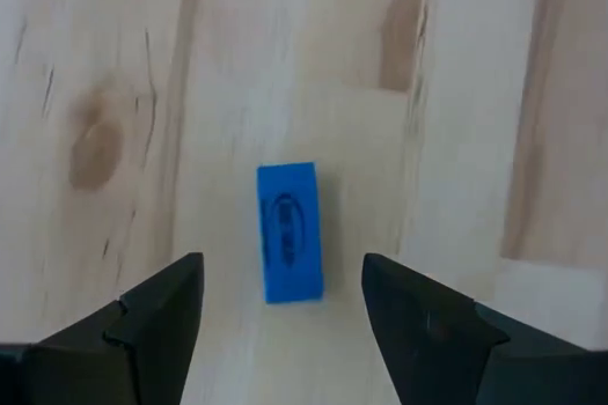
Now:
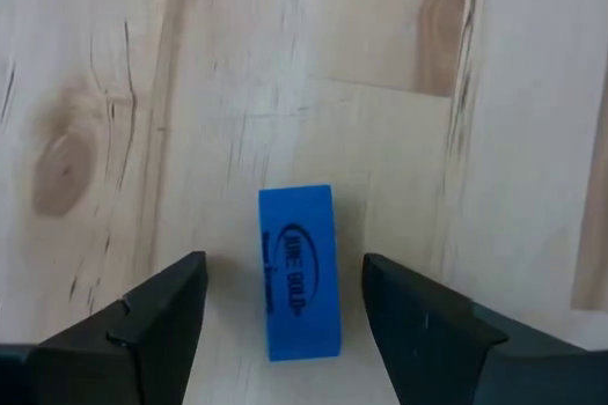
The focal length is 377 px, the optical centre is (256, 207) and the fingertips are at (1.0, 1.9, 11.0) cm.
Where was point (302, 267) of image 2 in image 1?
[292, 227]
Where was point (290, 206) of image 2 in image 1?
[282, 179]
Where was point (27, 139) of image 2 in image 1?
[64, 129]
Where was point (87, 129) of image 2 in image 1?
[115, 120]
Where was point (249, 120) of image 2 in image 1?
[248, 113]
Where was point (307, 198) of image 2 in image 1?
[295, 173]
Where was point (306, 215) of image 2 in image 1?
[295, 186]
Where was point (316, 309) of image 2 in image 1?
[303, 261]
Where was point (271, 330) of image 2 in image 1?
[268, 278]
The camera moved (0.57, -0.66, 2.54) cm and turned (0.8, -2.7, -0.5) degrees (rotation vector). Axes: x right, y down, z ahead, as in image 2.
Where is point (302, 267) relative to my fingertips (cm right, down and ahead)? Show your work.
Match in image 1: (292, 227)
Lens distortion: small
Without the rotation = (292, 227) rotated by (-0.8, 2.7, 0.5) degrees = (310, 233)
Parallax in y = 233 - 267 = -34 px
Pixels from centre = 233 - 207 = 26 px
Depth = (focal length · move down - pixels from centre · move ahead) / parallax = (377 · (-0.66) - 26 · 2.54) / (-34) = (-248.82 - 66.04) / (-34) = -314.86 / (-34) = 9.3 cm
Right of the camera = (x - centre x) · depth / focal length = (302 - 256) · 9.3 / 377 = 1.1 cm
Down from the camera = (y - centre y) · depth / focal length = (267 - 207) · 9.3 / 377 = 1.5 cm
From the fingertips = (right, down, depth) - fingertips = (1.1, 1.5, 9.3) - (1.0, 1.9, 11.0) = (0.1, -0.4, -1.7) cm
Would the fingertips close on that exact spot? yes
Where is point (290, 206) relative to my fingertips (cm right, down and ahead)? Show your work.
Match in image 1: (282, 179)
Lens distortion: small
Without the rotation = (282, 179) rotated by (-0.8, 2.7, 0.5) degrees = (300, 184)
Parallax in y = 184 - 206 = -22 px
Pixels from centre = 184 - 207 = -23 px
Depth = (focal length · move down - pixels from centre · move ahead) / parallax = (377 · (-0.66) - (-23) · 2.54) / (-22) = (-248.82 - (-58.42)) / (-22) = -190.4 / (-22) = 8.7 cm
Right of the camera = (x - centre x) · depth / focal length = (290 - 256) · 8.7 / 377 = 0.8 cm
Down from the camera = (y - centre y) · depth / focal length = (206 - 207) · 8.7 / 377 = 0.0 cm
From the fingertips = (right, down, depth) - fingertips = (0.8, 0.0, 8.7) - (1.0, 1.9, 11.0) = (-0.2, -1.9, -2.3) cm
Would the fingertips close on that exact spot? no
